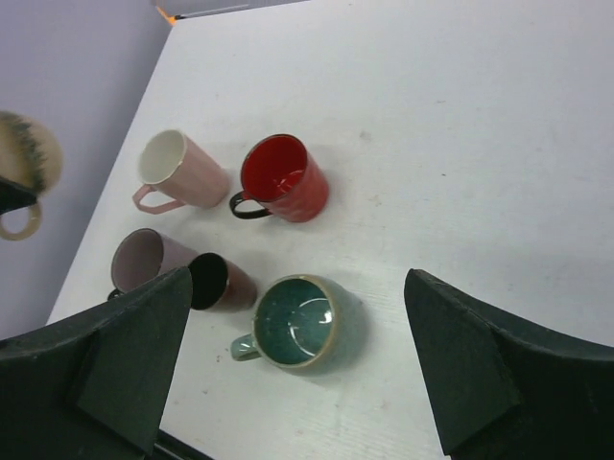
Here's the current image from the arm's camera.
Depth-wise, the spot at pixel (597, 173) or the spot at pixel (263, 232): which comes first?
=> The spot at pixel (597, 173) is nearer.
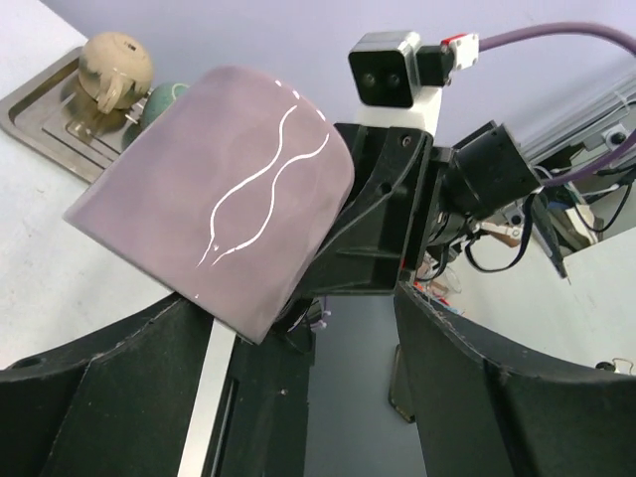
Depth-wise, the spot at pixel (342, 449) or the spot at pixel (116, 240): which comes first?
=> The spot at pixel (116, 240) is nearer.
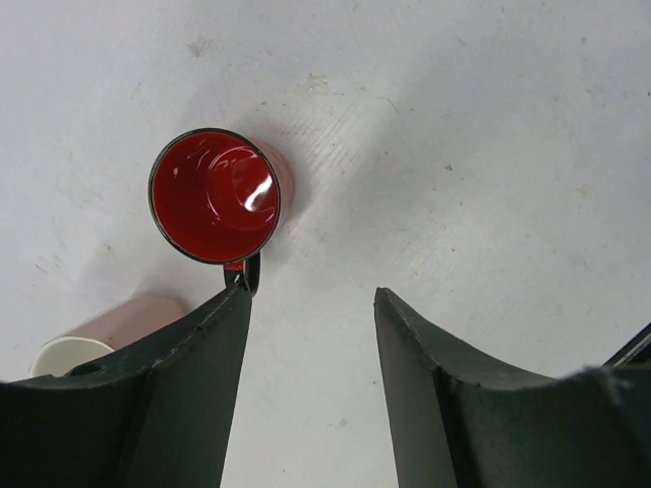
Depth-wise, the spot at pixel (375, 145) or the spot at pixel (379, 397): which comes first?
=> The spot at pixel (375, 145) is nearer.
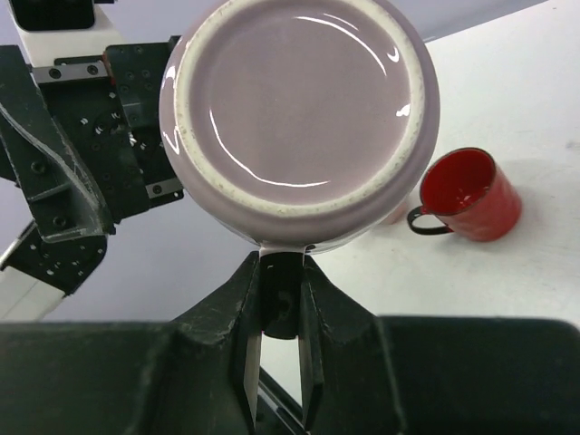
Depth-wise, the spot at pixel (537, 370) or the spot at pixel (43, 247): which comes first?
=> The spot at pixel (537, 370) is nearer.
